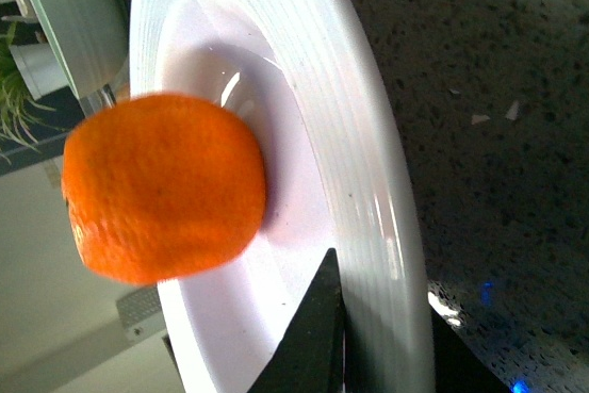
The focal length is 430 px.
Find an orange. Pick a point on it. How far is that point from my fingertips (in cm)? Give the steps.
Where the fingertips would meet: pixel (344, 259), depth: about 10.0 cm
Orange: pixel (165, 183), depth: about 13.2 cm
Ahead = object depth - fingertip depth = 13.2 - 10.0 = 3.2 cm
Right of the fingertips: about -5.3 cm
Down from the fingertips: about -1.7 cm
Total distance = sqrt(ahead^2 + right^2 + down^2) = sqrt(3.2^2 + (-5.3)^2 + (-1.7)^2) = 6.4 cm
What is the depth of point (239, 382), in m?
0.180
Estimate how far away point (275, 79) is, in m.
0.140
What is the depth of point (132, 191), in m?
0.127
